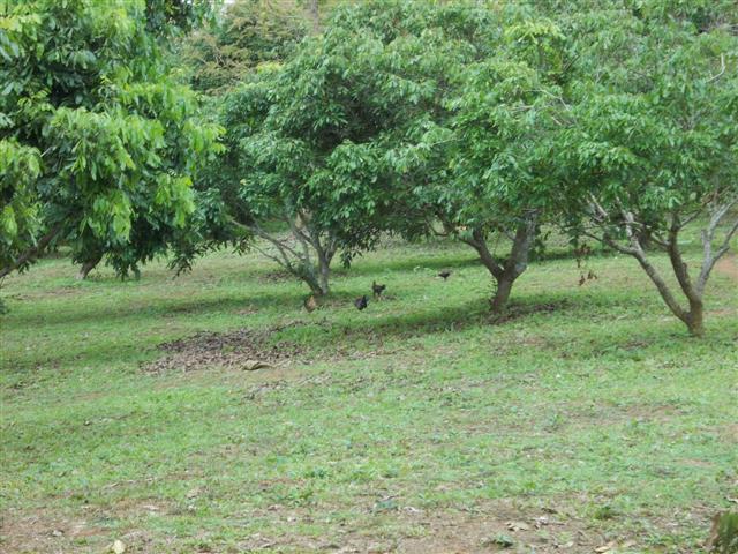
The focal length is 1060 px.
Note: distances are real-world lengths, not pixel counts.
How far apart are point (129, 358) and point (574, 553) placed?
12.4 metres

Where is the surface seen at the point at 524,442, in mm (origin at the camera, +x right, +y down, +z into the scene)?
(1365, 1456, 9289)

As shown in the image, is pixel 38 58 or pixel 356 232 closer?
pixel 38 58

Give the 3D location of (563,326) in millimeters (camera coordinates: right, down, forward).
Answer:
(2976, 751, 16172)

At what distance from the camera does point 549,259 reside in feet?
87.1

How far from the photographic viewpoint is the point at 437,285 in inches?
918

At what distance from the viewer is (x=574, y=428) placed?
9750mm

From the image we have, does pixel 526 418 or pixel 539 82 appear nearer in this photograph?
pixel 526 418

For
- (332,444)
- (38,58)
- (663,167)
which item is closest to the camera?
(38,58)

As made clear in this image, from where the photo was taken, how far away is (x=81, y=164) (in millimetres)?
7820

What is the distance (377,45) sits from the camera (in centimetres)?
1580

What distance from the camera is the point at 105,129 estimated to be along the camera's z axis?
7785mm

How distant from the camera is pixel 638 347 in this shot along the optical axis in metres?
13.7

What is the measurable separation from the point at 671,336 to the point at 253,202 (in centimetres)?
839

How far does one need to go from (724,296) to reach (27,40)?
1318 cm

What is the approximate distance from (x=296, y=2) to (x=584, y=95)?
2909cm

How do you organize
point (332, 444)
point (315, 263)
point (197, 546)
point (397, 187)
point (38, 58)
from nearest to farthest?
point (197, 546) < point (38, 58) < point (332, 444) < point (397, 187) < point (315, 263)

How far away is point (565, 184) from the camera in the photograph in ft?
43.1

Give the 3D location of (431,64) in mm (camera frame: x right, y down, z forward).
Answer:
(944, -3194, 15852)

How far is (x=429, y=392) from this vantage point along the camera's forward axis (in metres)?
12.3

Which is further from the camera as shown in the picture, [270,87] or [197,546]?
[270,87]

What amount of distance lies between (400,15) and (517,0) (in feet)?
7.00

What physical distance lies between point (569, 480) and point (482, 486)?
25.3 inches
